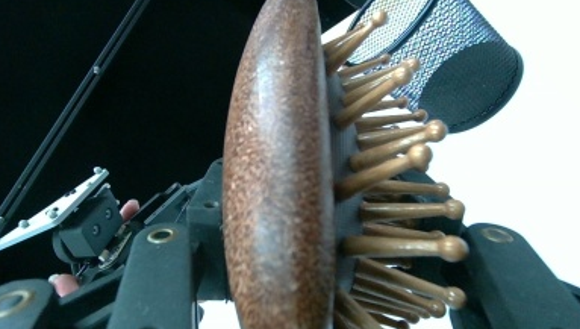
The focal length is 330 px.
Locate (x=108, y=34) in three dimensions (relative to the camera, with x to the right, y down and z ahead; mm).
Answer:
(-645, -463, 1139)

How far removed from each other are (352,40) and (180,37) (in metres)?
1.403

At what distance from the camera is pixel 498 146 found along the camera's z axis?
222 millimetres

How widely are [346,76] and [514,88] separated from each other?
0.205 m

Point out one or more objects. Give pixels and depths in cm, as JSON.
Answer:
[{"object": "hairbrush", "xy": [280, 175], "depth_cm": 5.4}]

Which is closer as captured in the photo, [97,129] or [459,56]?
[459,56]

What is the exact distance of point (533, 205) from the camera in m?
0.188

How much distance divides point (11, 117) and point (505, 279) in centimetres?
129.4

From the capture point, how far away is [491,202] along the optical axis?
0.208 m

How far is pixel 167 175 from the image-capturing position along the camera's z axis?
126.6cm

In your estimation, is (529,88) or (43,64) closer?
(529,88)

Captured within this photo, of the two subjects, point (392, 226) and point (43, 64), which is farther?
point (43, 64)

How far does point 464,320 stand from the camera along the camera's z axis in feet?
0.215

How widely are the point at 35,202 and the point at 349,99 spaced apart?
48.91 inches

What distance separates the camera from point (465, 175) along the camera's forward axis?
0.232 meters

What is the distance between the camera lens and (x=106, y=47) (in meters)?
1.125

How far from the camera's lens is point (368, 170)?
2.71 inches

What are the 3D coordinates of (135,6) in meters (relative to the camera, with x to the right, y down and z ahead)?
(-0.572, -0.583, 1.188)
